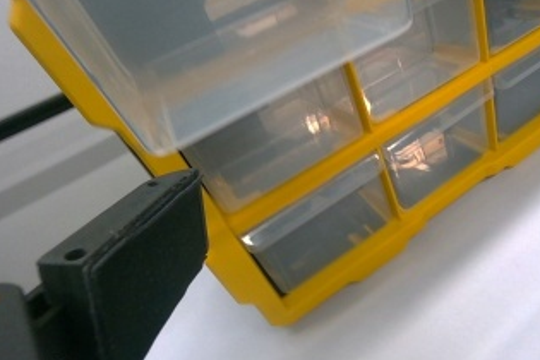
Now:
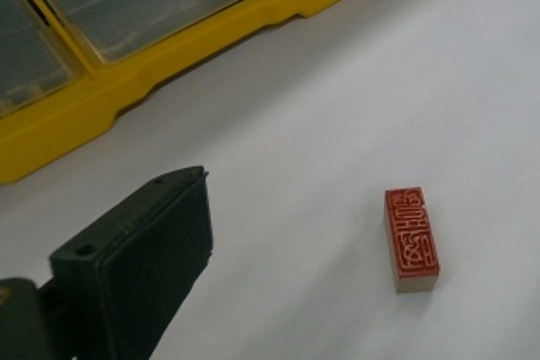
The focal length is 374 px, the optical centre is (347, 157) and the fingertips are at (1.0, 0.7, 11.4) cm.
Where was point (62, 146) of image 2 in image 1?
[381, 261]
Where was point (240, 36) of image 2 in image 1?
[471, 186]
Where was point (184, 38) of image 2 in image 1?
[443, 192]
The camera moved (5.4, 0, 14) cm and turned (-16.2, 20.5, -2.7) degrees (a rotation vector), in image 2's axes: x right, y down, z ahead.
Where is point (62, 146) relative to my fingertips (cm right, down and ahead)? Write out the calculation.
In image 1: (381, 261)
Lens distortion: small
Without the rotation = (381, 261) rotated by (16.2, -20.5, 2.7) degrees = (243, 151)
Disparity in x = 243 - 62 = 181 px
Pixels from centre = 243 - 347 = -104 px
Depth = (focal length × move right - pixels from centre × move ahead) / disparity = (374 × 5.4 - (-104) × 14) / 181 = (2019.6 - (-1456)) / 181 = 3475.6 / 181 = 19.2 cm
Right of the camera ≈ -14.8 cm
Down from the camera ≈ -0.6 cm
From the fingertips = (right, down, depth) - fingertips = (-14.8, -0.6, 19.2) - (1.0, 0.7, 11.4) = (-15.8, -1.3, 7.8) cm
Between the fingers? no
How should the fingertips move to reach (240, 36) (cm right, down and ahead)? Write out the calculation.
In image 1: (471, 186)
Lens distortion: small
Without the rotation = (471, 186) rotated by (16.2, -20.5, 2.7) degrees = (334, 82)
Disparity in x = 334 - 240 = 94 px
Pixels from centre = 334 - 347 = -13 px
Depth = (focal length × move right - pixels from centre × move ahead) / disparity = (374 × 5.4 - (-13) × 14) / 94 = (2019.6 - (-182)) / 94 = 2201.6 / 94 = 23.4 cm
Right of the camera = (x - centre x) × depth / focal length = (240 - 347) × 23.4 / 374 = -6.7 cm
Down from the camera = (y - centre y) × depth / focal length = (36 - 157) × 23.4 / 374 = -7.6 cm
From the fingertips = (right, down, depth) - fingertips = (-6.7, -7.6, 23.4) - (1.0, 0.7, 11.4) = (-7.7, -8.3, 12.0) cm
Between the fingers? no
